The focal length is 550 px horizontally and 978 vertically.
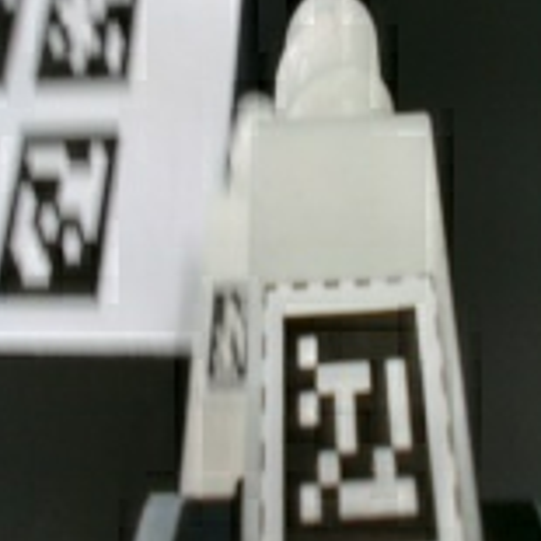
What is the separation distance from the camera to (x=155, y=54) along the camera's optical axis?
0.26 metres

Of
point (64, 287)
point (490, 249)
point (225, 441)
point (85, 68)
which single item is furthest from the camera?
point (85, 68)

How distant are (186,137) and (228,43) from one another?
0.03 meters

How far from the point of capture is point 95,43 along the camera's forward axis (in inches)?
10.66

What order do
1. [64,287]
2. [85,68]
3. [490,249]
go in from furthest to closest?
[85,68] → [64,287] → [490,249]

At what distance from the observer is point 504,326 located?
0.664ft

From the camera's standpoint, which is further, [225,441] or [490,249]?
[490,249]

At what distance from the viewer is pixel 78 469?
8.47 inches

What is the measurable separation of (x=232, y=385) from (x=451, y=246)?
0.10 m

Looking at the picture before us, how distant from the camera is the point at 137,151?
249mm

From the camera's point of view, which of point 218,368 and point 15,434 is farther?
point 15,434

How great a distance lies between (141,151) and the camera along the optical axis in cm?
24.9

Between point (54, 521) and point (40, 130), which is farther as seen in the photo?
point (40, 130)

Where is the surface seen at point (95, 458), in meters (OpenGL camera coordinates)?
(-0.065, -0.040, -0.215)

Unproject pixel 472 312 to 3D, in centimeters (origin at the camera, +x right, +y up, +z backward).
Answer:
(7.7, -0.9, -20.6)

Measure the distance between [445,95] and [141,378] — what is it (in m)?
0.14

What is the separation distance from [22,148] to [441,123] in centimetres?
18.7

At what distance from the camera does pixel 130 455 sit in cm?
21.3

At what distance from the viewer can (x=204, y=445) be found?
0.578ft

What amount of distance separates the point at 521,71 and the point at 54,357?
206mm

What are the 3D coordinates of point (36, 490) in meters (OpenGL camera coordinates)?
(-0.086, -0.046, -0.216)

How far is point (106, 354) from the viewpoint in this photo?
0.23m

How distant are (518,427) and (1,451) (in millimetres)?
193
